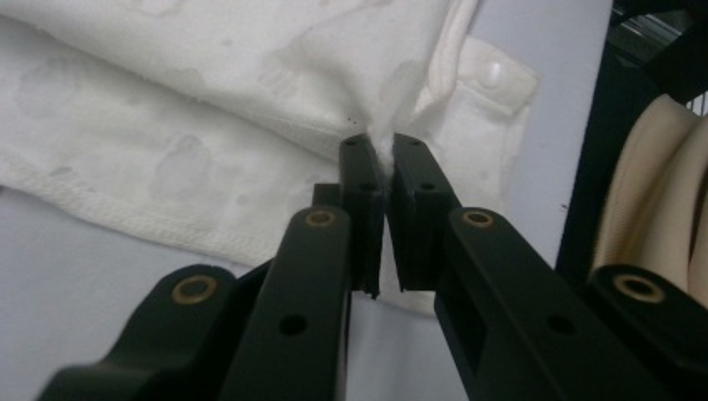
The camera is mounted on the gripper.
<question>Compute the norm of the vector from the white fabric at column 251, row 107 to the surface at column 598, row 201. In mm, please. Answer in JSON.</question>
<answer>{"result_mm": 224}</answer>
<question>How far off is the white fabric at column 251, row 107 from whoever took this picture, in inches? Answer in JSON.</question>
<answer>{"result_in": 4.1}</answer>
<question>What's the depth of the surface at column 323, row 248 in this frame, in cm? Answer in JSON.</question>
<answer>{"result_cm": 6.8}</answer>
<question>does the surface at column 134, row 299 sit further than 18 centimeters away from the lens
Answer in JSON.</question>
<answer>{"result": false}</answer>
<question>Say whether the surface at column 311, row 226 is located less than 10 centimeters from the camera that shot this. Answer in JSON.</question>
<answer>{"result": true}</answer>
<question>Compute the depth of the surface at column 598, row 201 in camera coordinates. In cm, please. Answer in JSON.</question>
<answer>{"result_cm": 22.8}</answer>
